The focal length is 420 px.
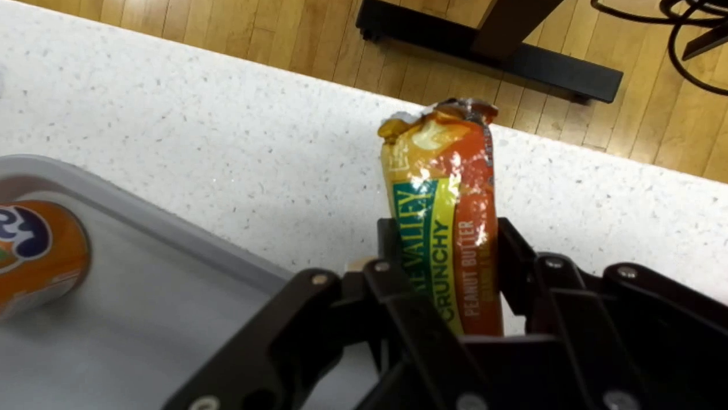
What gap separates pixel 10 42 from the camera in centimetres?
23.6

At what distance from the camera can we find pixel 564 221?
22.0 cm

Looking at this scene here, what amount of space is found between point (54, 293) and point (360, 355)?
168 millimetres

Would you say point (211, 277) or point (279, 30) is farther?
point (279, 30)

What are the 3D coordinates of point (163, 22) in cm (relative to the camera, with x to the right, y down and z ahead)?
(-50.2, -45.8, 105.9)

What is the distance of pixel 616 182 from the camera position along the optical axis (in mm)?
216

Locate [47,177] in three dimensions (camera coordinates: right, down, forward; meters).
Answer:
(-0.170, -0.015, 0.227)

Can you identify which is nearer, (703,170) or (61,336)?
(61,336)

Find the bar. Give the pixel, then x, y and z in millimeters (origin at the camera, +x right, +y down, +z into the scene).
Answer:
[442,170], at (27, -12, 147)

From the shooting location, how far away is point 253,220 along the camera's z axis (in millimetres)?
234

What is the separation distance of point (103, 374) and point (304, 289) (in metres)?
0.198

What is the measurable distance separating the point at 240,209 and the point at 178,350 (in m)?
0.087

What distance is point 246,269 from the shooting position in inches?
8.88

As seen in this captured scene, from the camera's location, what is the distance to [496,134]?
21.9 cm

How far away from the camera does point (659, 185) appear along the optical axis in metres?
0.214

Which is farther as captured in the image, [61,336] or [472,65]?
[472,65]

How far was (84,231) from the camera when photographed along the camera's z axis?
23.4 centimetres

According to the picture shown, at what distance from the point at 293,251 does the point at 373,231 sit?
0.149 feet
